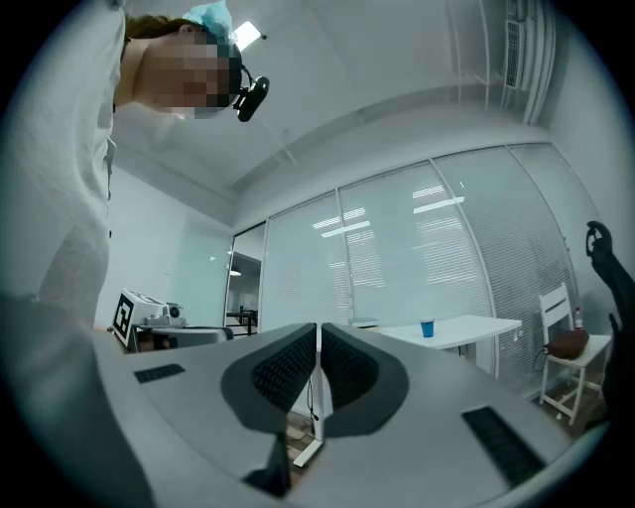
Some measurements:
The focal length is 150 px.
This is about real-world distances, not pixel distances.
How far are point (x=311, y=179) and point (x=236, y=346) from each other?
2.11 metres
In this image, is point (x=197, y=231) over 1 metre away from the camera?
yes
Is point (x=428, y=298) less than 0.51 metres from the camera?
no
